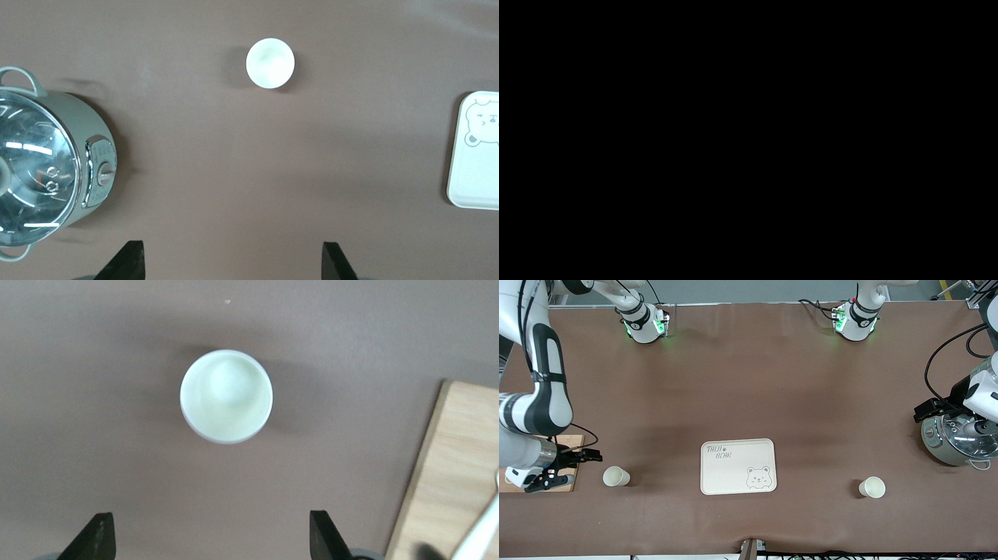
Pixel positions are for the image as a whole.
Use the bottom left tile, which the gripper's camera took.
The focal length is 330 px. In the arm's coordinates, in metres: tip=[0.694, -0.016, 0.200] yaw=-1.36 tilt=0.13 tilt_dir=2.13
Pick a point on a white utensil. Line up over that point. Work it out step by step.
White utensil: at (479, 530)
Where the gripper would land: (244, 423)
Offset right in the picture ≈ 0.238 m
Offset up in the picture ≈ -0.103 m
Picture right, in the arm's axes = (cos(yaw), sin(yaw)) = (cos(-1.36), sin(-1.36)) = (0.209, -0.978)
Picture up, in the arm's axes = (-sin(yaw), cos(yaw)) = (0.978, 0.209)
Move = offset right * picture right + offset up * picture up = 0.238 * (0.209, -0.978) + (-0.103) * (0.978, 0.209) = (-0.051, -0.254) m
New position = tip + move = (0.694, -0.016) + (-0.051, -0.254) = (0.643, -0.270) m
Length of the move = sqrt((-0.051)^2 + (-0.254)^2) = 0.259 m
Lined up before the move (within 0.02 m)? 0.259 >= 0.02, so no
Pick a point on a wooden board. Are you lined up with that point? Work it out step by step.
Wooden board: at (454, 489)
Where the gripper would land: (244, 423)
Offset right in the picture ≈ 0.211 m
Offset up in the picture ≈ -0.061 m
Picture right, in the arm's axes = (cos(yaw), sin(yaw)) = (cos(-1.36), sin(-1.36)) = (0.209, -0.978)
Picture up, in the arm's axes = (-sin(yaw), cos(yaw)) = (0.978, 0.209)
Move = offset right * picture right + offset up * picture up = 0.211 * (0.209, -0.978) + (-0.061) * (0.978, 0.209) = (-0.016, -0.219) m
New position = tip + move = (0.694, -0.016) + (-0.016, -0.219) = (0.678, -0.235) m
Length of the move = sqrt((-0.016)^2 + (-0.219)^2) = 0.220 m
Lined up (within 0.02 m)? 0.220 >= 0.02, so no
